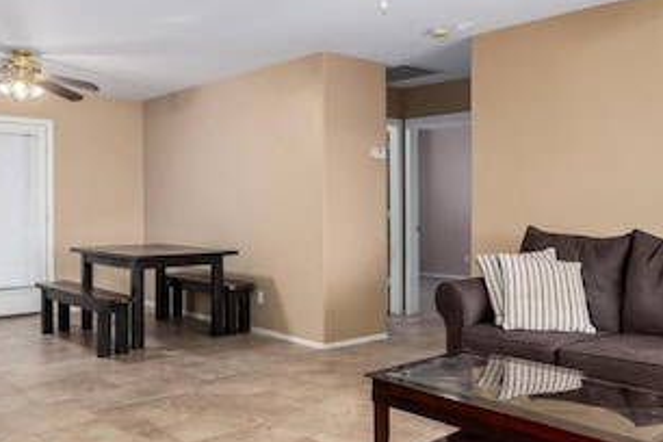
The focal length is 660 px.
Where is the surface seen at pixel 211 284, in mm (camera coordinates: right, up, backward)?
(-1042, -555, -5880)

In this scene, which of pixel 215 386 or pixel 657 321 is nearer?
pixel 657 321

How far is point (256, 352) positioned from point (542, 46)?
10.1 feet

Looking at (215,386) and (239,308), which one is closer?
(215,386)

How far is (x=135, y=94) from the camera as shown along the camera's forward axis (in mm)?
7220

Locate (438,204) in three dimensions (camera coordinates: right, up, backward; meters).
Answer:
(1.63, 0.25, -9.93)

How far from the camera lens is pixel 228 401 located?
3.93m

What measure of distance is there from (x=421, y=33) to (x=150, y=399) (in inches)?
119

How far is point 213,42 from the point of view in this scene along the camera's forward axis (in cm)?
495

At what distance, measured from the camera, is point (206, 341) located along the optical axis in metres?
5.67

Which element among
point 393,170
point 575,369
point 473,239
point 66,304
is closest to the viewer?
point 575,369

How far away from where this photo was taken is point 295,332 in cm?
562

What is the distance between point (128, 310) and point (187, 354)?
58 centimetres

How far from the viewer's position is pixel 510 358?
10.5 ft

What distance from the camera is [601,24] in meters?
3.97

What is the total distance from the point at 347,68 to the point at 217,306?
7.61 feet

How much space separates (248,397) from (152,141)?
14.1 ft

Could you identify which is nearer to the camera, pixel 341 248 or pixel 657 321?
pixel 657 321

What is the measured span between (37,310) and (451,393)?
19.2 feet

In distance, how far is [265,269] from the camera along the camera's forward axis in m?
5.93

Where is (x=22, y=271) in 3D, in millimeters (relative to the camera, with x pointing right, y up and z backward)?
(-3172, -519, -7007)

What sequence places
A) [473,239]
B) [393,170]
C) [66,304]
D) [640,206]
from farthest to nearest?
1. [393,170]
2. [66,304]
3. [473,239]
4. [640,206]

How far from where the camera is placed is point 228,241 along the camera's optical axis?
21.0 feet
